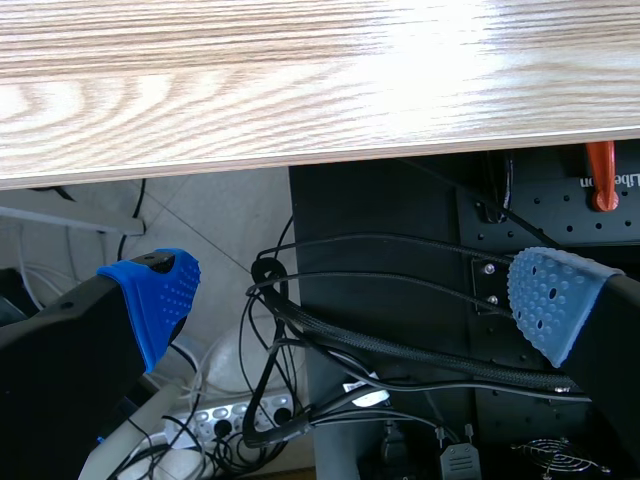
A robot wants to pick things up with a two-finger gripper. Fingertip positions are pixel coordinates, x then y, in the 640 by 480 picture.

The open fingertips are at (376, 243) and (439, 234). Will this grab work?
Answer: No

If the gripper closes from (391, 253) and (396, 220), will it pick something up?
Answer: Yes

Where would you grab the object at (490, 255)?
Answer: [[415, 261], [418, 222]]

